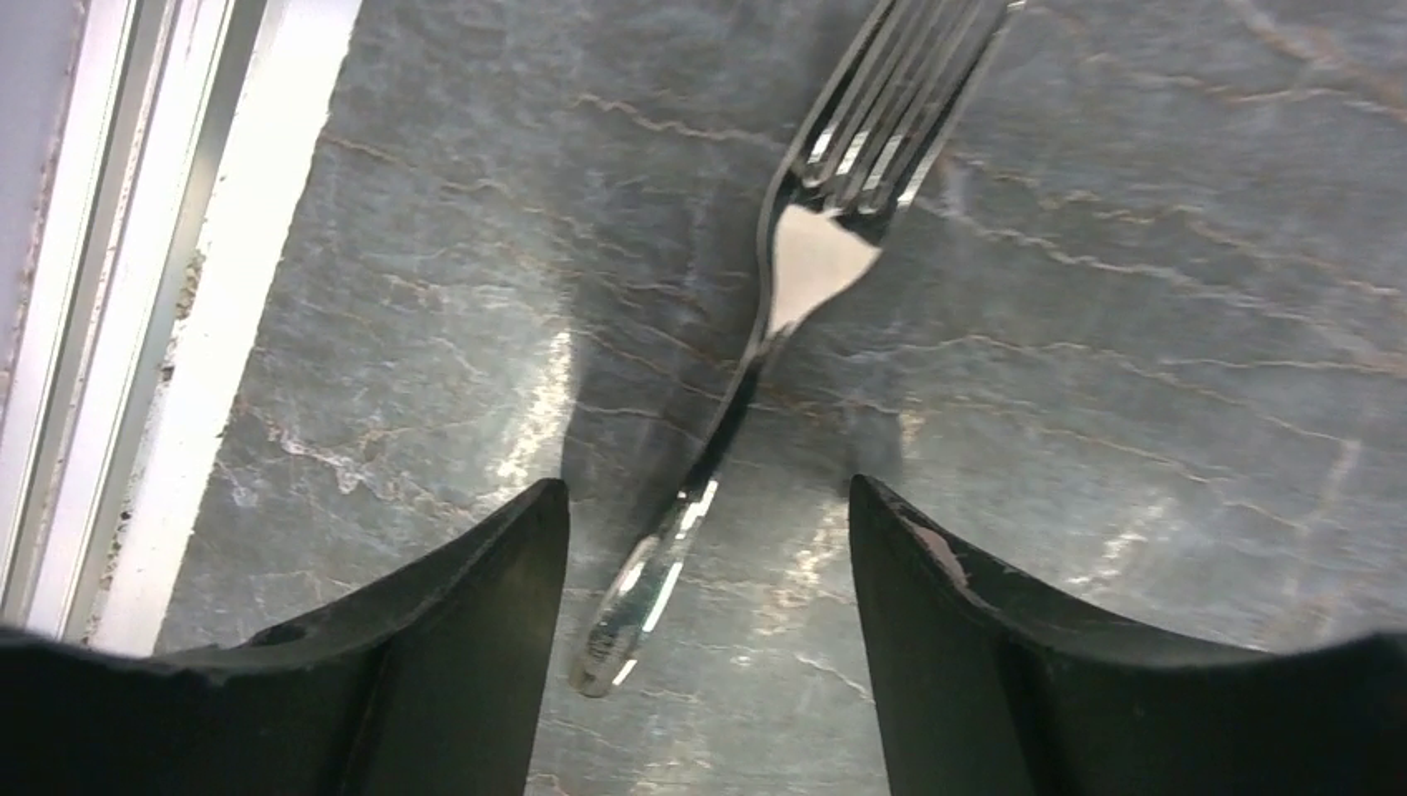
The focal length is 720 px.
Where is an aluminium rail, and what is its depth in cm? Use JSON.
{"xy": [140, 249], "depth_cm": 14.2}
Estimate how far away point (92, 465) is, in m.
0.16
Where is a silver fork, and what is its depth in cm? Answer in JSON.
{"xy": [780, 282], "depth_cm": 13.6}
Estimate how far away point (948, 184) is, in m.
0.13
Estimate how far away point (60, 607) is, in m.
0.17
